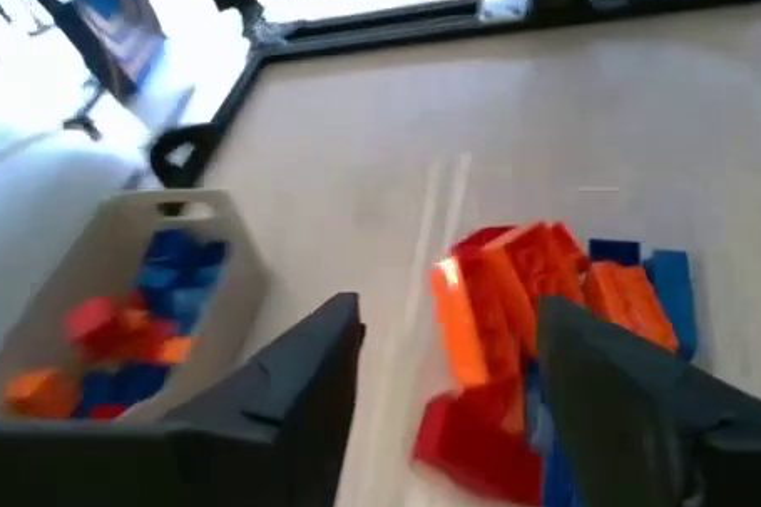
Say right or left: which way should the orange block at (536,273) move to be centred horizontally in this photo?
Left
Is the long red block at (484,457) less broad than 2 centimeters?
No
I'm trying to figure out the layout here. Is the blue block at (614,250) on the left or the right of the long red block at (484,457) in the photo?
Right
